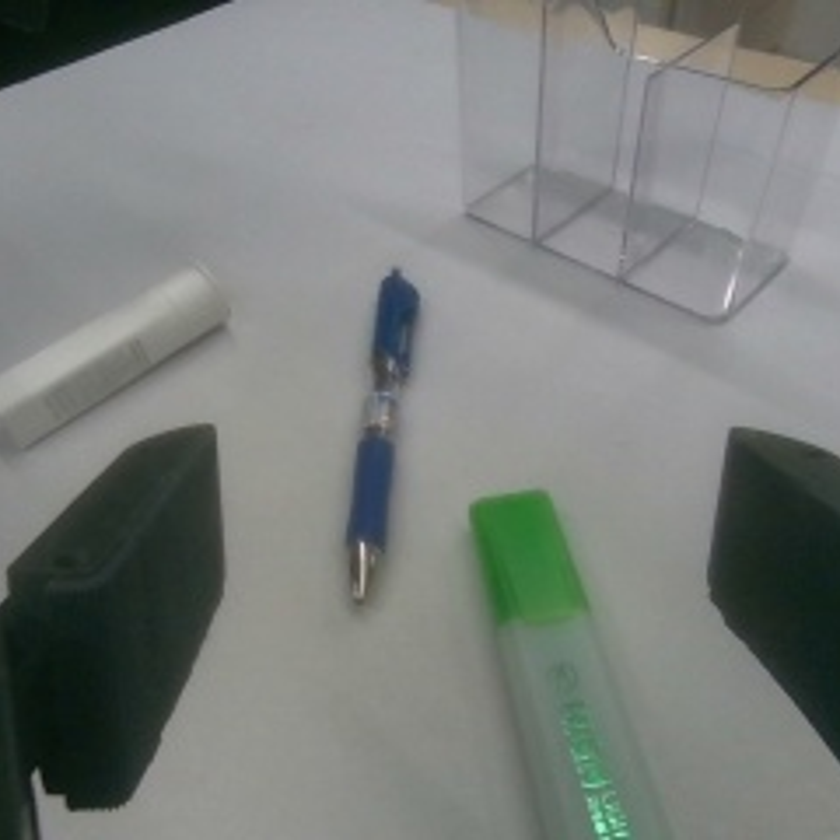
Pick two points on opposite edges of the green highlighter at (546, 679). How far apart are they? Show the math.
Real size ~ 2.4 cm
Opposite edges: (507, 693), (603, 659)
Size in pixels = sqrt((603 - 507)**2 + (693 - 659)**2) = 102 px
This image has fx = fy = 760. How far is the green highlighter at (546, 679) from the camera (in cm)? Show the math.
Depth = focal length * real size / size in pixels = 760 * 2.4 / 102 = 17.9 cm
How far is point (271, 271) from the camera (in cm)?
32.0
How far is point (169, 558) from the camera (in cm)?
8.0
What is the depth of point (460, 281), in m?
0.305
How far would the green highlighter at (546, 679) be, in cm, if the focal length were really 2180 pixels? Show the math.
Depth = focal length * real size / size in pixels = 2180 * 2.4 / 102 = 51.3 cm
